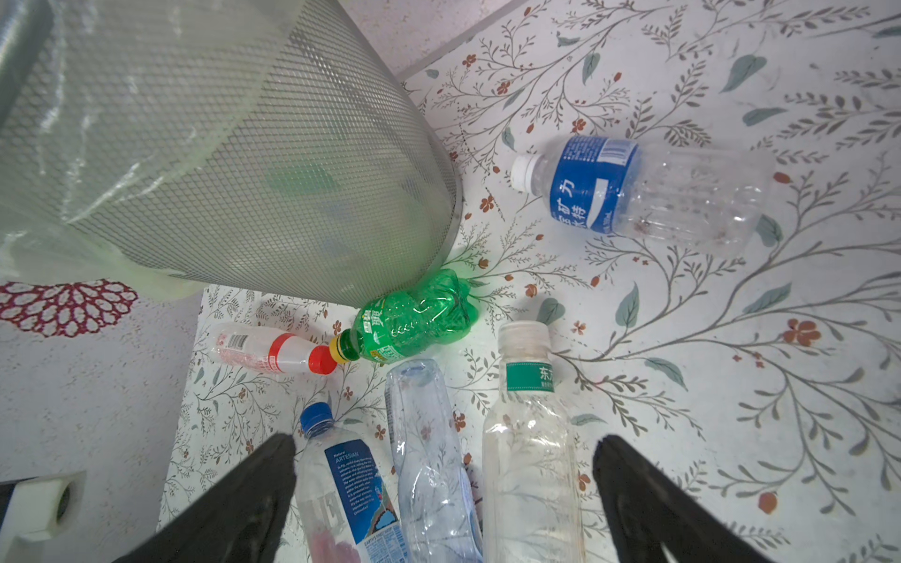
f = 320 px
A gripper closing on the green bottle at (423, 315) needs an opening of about 6 centimetres.
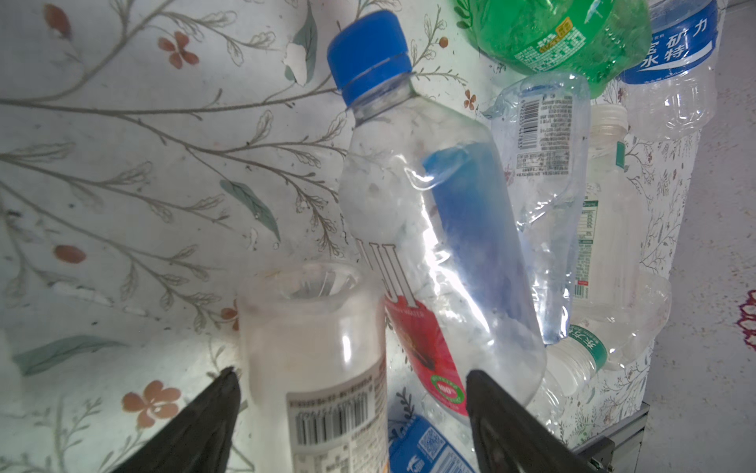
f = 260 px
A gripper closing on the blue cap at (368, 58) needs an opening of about 3 centimetres.
